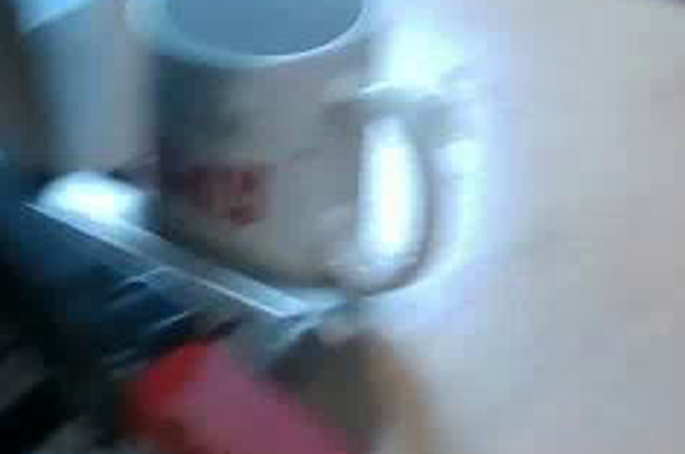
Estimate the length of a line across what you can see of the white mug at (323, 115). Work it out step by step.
Real size: about 9.3 cm
Endpoints: (159, 141), (442, 97)
Size in the image = sqrt((442 - 159)^2 + (141 - 97)^2) = 286 px
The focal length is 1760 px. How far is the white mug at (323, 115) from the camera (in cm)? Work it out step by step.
Distance from the camera = focal length * real size / size in the image = 1760 * 9.3 / 286 = 57.2 cm
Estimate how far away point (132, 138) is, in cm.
61.0
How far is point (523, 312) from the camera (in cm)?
58.9
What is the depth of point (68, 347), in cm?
35.7
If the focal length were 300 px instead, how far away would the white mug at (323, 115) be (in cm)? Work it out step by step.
Distance from the camera = focal length * real size / size in the image = 300 * 9.3 / 286 = 9.8 cm
